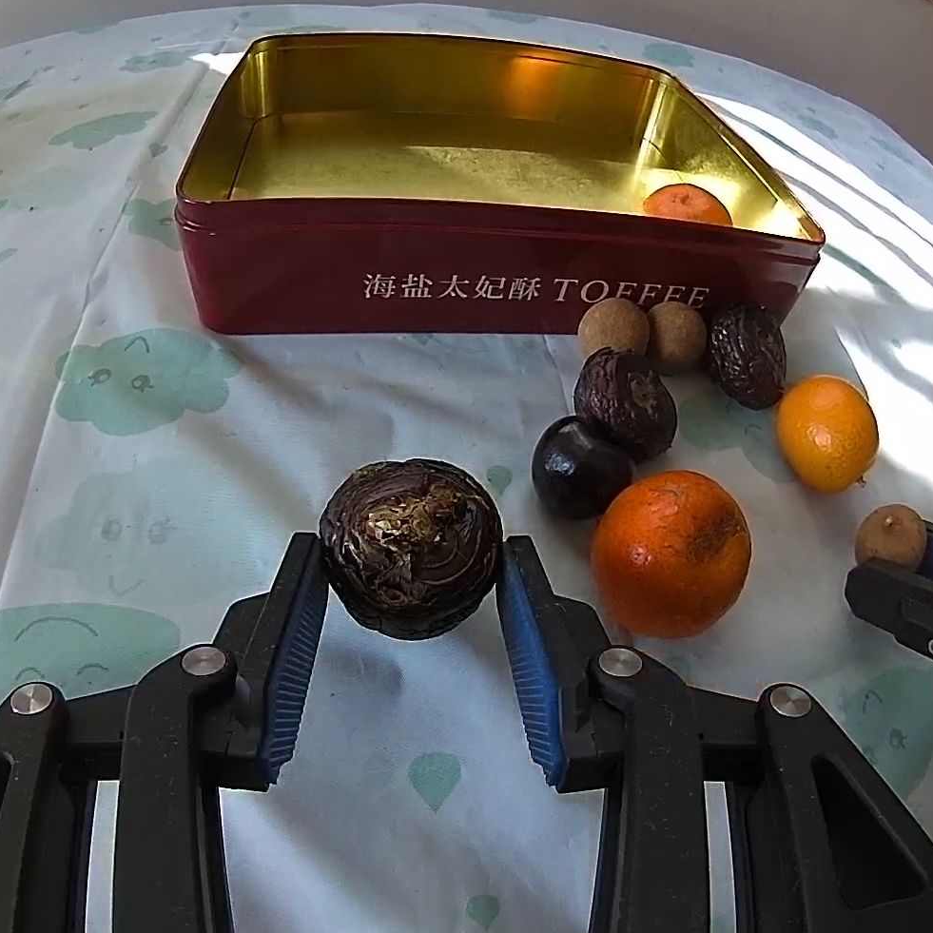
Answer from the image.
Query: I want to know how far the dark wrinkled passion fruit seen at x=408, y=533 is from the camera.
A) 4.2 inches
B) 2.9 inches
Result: A
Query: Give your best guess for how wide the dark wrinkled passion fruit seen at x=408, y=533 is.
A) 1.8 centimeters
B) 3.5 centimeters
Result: B
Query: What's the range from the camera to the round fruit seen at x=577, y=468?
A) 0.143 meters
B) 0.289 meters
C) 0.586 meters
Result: A
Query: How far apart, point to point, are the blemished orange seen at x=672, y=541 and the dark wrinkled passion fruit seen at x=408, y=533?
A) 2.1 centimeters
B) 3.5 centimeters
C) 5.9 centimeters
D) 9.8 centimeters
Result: C
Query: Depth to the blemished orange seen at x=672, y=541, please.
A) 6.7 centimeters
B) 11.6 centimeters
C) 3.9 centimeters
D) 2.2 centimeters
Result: B
